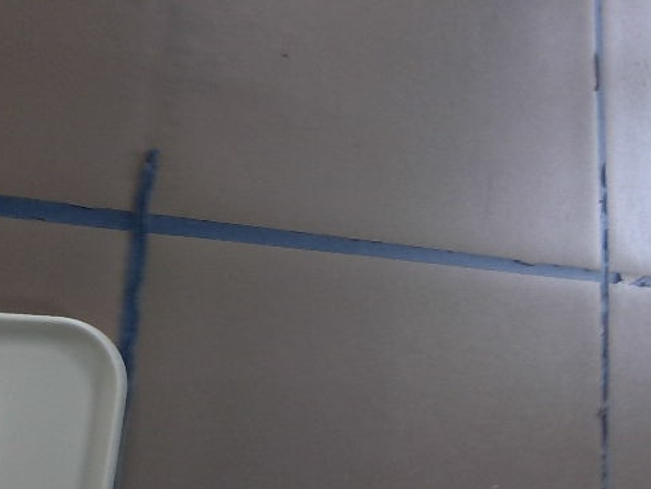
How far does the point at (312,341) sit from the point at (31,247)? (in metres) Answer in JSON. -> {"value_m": 0.179}
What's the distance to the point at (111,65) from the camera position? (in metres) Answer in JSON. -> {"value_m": 0.320}
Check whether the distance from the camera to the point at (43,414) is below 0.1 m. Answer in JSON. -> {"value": false}
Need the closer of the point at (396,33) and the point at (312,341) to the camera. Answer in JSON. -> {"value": "point at (312,341)"}
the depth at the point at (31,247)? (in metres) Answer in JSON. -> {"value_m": 0.291}
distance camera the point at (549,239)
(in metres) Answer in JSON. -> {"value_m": 0.491}
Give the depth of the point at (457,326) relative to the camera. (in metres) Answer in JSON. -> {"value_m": 0.451}
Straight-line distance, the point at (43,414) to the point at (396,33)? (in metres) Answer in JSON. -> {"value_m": 0.345}
